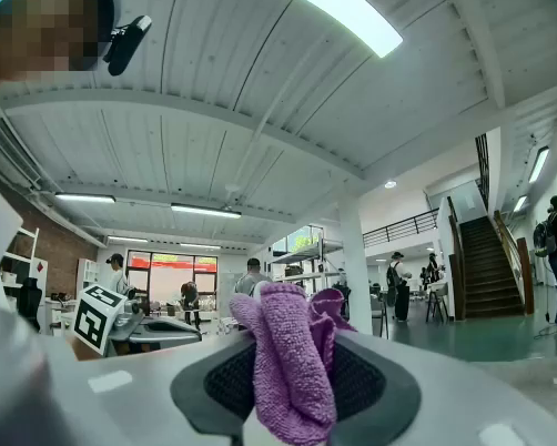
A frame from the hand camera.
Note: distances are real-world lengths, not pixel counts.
The distance from the point at [295, 134] to the point at [366, 321] is 2.57 metres.
distance from the point at [377, 311] to the point at [174, 192] is roughly 3.92 metres
Comparing the point at [366, 321] with the point at [152, 225], the nearer to the camera is the point at [366, 321].
The estimated depth of the point at [295, 134] from the camera is 1.82 metres.
When the point at [377, 311] and the point at [174, 192] are compared by distance to the camera, the closer is the point at [377, 311].
In the real scene, the point at [152, 225] and the point at [300, 111] are separated by 4.44 metres, point to point.
